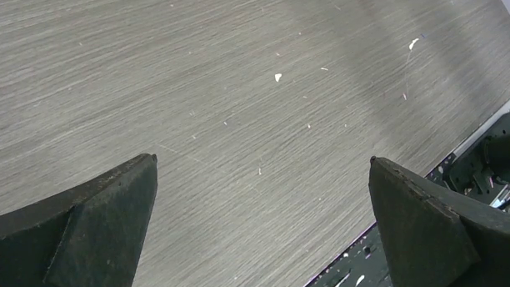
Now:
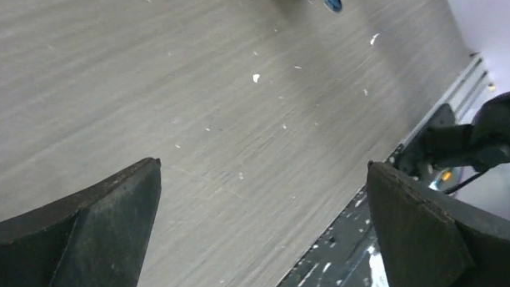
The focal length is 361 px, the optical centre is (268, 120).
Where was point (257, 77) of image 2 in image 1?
[279, 76]
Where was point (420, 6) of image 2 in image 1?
[469, 12]
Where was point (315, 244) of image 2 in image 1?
[345, 253]
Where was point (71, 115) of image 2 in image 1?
[94, 102]
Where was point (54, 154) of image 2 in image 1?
[76, 135]
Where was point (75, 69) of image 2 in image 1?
[101, 63]
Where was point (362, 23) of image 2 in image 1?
[398, 28]
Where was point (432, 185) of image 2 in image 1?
[495, 202]
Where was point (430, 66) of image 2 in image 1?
[485, 73]
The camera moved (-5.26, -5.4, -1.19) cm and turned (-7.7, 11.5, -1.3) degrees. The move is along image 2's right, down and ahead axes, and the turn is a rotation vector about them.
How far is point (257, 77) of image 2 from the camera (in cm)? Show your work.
Same point in image 1: (279, 76)
Lens distortion: small
With the camera's turn undone = (279, 76) rotated by (7.7, -11.5, 1.3) degrees = (207, 24)
Disparity in y = 24 - 77 = -53 px
Pixels from centre = 24 - 120 = -96 px
Depth = (focal length * move down - pixels from centre * move ahead) / disparity = (361 * (-5.4) - (-96) * (-1.19)) / (-53) = (-1949.4 - 114.24) / (-53) = -2063.64 / (-53) = 38.9 cm
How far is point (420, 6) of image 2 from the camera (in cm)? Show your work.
Same point in image 1: (469, 12)
Lens distortion: small
With the camera's turn undone = (469, 12) rotated by (7.7, -11.5, 1.3) degrees = (392, -28)
Disparity in y = -28 - 6 = -34 px
Pixels from centre = -28 - 120 = -148 px
Depth = (focal length * move down - pixels from centre * move ahead) / disparity = (361 * (-5.4) - (-148) * (-1.19)) / (-34) = (-1949.4 - 176.12) / (-34) = -2125.52 / (-34) = 62.5 cm
